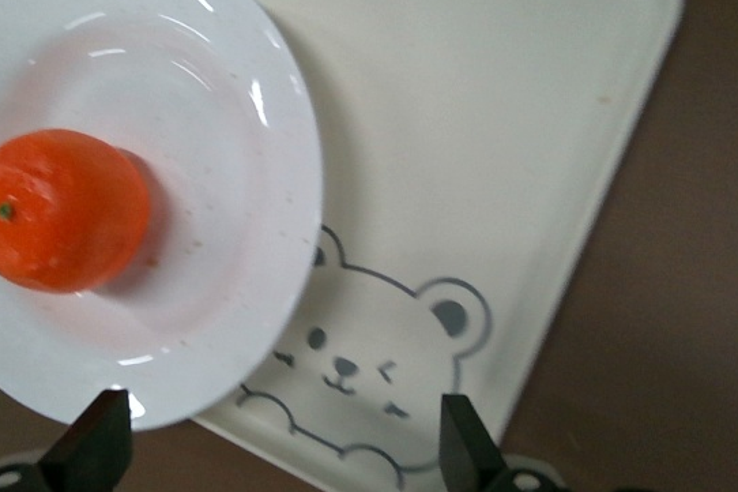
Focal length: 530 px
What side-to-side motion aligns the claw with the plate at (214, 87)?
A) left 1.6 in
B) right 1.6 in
A) left 1.6 in
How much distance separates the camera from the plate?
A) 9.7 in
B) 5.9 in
A) 9.7 in
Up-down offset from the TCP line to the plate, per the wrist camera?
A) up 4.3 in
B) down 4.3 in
A) up 4.3 in
